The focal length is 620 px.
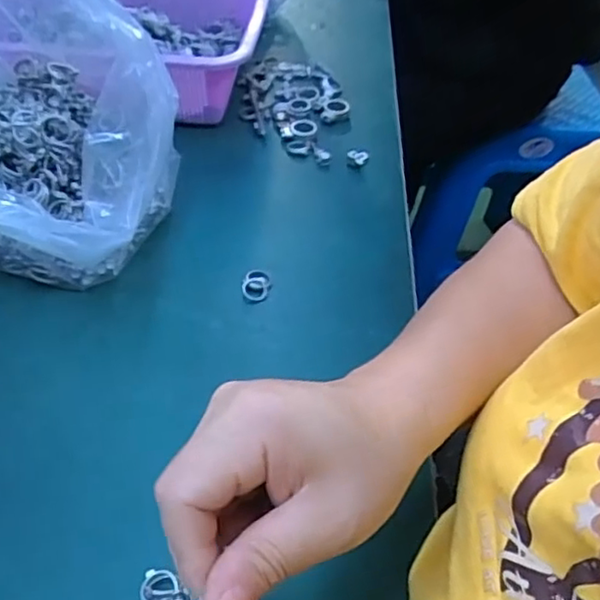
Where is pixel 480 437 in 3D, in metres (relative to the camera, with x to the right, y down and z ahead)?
(0.075, 0.059, 0.265)

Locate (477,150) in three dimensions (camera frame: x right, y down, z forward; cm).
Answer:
(28.7, -24.2, 107.5)

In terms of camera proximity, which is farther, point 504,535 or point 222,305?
point 222,305

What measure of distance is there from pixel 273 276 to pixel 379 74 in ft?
1.024

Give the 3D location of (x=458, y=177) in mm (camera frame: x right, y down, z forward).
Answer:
(267, -206, 1113)

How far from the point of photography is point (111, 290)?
468 millimetres

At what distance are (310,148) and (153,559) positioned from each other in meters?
0.402

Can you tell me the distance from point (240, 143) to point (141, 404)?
0.303 m

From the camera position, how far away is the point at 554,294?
30.3 centimetres

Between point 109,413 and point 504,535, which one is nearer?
point 504,535

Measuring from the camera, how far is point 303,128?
60.7 cm

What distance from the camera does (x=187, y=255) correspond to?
1.627 feet

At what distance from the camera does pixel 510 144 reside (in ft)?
3.553

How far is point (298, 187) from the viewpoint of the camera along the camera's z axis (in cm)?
56.8

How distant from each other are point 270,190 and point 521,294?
30.1cm

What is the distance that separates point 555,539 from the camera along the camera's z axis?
0.666 ft

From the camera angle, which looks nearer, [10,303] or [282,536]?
[282,536]

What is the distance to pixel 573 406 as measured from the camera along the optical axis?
0.752 feet

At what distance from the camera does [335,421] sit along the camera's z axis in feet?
0.720

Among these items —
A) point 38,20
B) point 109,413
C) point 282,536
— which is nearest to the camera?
point 282,536

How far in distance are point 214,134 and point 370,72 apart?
0.609 feet

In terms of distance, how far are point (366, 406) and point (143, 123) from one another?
0.298m

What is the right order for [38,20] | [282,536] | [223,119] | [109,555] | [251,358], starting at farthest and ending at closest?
[223,119] > [38,20] > [251,358] > [109,555] > [282,536]
